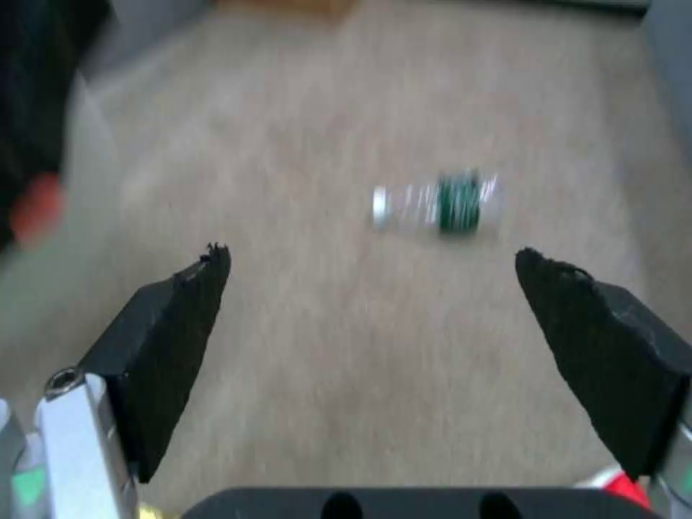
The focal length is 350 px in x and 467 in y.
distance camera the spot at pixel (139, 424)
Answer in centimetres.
7.3 cm.

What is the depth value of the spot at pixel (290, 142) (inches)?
25.9 in.

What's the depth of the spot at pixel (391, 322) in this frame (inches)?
16.8 in.

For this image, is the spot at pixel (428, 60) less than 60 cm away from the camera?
No.

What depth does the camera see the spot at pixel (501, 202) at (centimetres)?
55.7 cm.

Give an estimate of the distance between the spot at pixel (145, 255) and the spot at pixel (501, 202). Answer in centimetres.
53.7 cm.

